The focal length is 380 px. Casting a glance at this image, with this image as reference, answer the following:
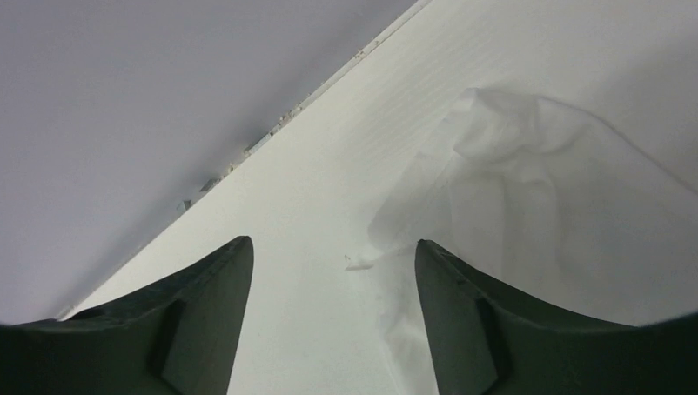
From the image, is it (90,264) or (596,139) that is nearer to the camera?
(596,139)

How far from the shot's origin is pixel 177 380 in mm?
79

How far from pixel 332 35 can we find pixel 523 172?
0.120 metres

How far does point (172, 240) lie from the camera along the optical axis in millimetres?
306

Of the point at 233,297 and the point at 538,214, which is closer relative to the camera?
the point at 233,297

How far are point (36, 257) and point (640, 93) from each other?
41.4cm

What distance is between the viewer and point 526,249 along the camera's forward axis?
0.492 ft

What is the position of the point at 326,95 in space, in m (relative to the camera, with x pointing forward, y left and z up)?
(0.208, 0.012, 0.056)

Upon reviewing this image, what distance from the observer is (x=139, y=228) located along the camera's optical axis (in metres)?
0.324

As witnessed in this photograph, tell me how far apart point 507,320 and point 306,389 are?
185mm

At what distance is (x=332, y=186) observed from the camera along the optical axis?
0.682 feet

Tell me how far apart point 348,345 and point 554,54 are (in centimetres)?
16.8

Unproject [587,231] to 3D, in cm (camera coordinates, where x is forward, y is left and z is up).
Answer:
(13.9, -8.8, -1.3)

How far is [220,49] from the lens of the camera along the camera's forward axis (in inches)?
7.55

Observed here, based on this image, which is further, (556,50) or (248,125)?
(248,125)

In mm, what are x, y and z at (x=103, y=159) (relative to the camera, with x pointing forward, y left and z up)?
(233, 155, 24)

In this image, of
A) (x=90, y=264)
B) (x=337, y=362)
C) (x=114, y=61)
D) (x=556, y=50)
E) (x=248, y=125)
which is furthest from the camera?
(x=90, y=264)

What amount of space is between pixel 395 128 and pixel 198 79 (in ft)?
0.365

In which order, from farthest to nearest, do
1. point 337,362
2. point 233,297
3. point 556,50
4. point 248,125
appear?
1. point 248,125
2. point 337,362
3. point 556,50
4. point 233,297

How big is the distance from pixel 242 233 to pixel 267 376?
95 millimetres

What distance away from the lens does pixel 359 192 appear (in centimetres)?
19.8

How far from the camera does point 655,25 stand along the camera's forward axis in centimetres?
12.7

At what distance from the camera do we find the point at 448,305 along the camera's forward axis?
10.7 cm
